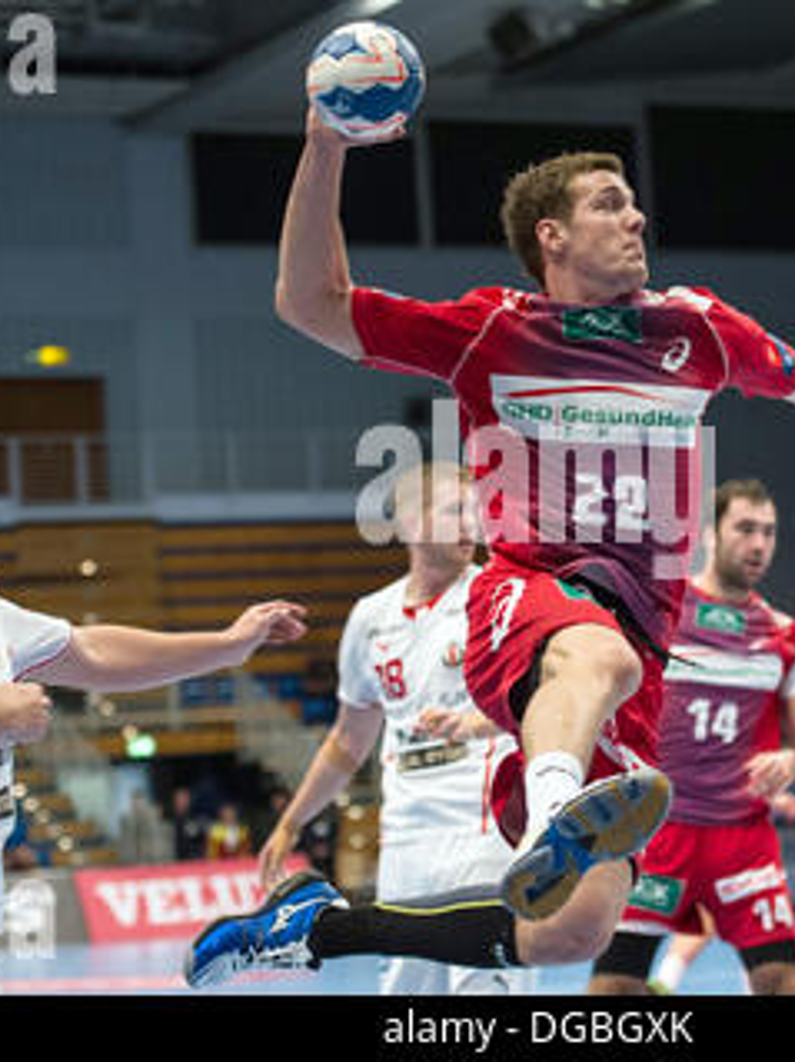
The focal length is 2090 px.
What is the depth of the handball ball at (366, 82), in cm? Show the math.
Endpoints: (366, 20), (365, 144)
Actual span ≈ 26.9 cm
Span in pixels = √((366 − 365)² + (144 − 20)²) = 124 px
Depth = focal length × actual span ÷ span in pixels = 2090 × 26.9 ÷ 124 = 453.4 cm
